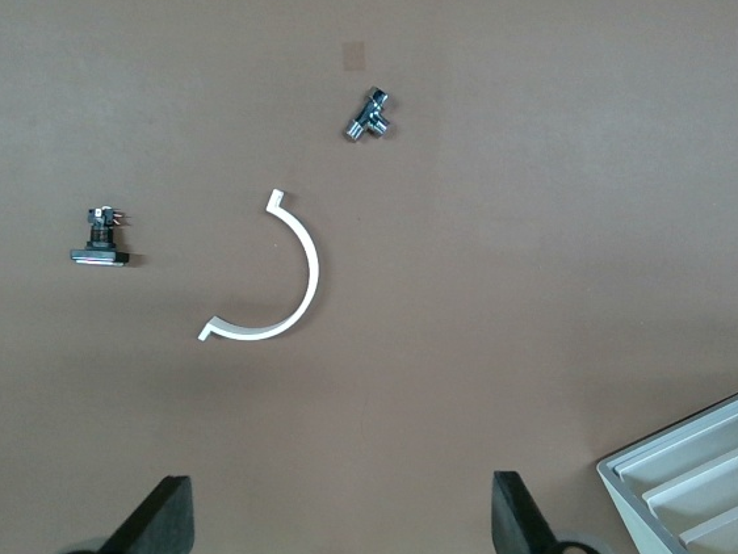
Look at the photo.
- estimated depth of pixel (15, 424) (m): 0.63
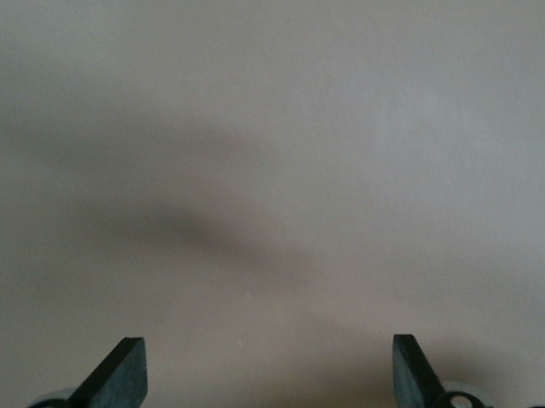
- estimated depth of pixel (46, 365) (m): 0.30
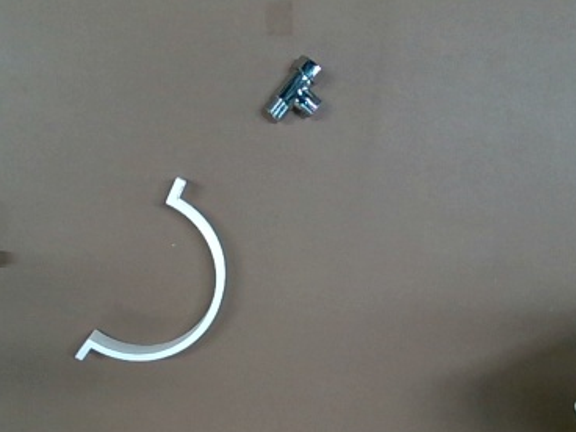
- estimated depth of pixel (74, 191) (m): 0.56
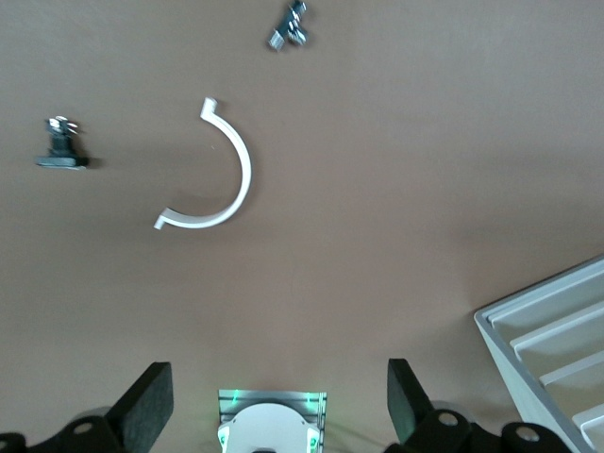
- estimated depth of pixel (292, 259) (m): 0.56
